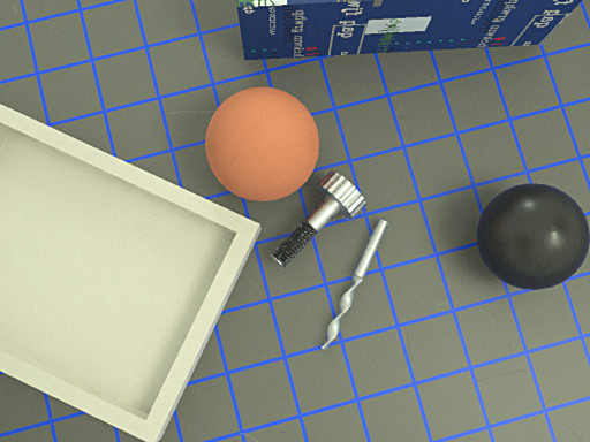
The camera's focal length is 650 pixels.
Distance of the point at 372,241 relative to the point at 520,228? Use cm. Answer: 5.7
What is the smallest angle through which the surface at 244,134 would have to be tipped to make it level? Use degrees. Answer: 16
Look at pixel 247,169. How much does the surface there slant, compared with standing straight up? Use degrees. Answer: 47
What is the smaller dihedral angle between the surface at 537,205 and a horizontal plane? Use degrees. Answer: 29
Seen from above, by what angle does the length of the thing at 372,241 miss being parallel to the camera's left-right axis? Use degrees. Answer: 64
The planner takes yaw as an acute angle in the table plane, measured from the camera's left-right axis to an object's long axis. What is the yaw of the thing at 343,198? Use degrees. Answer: 46
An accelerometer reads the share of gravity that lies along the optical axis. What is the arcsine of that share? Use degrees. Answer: 81
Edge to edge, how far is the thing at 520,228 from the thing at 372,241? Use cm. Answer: 3.4
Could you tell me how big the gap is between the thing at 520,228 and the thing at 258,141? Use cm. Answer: 6.5
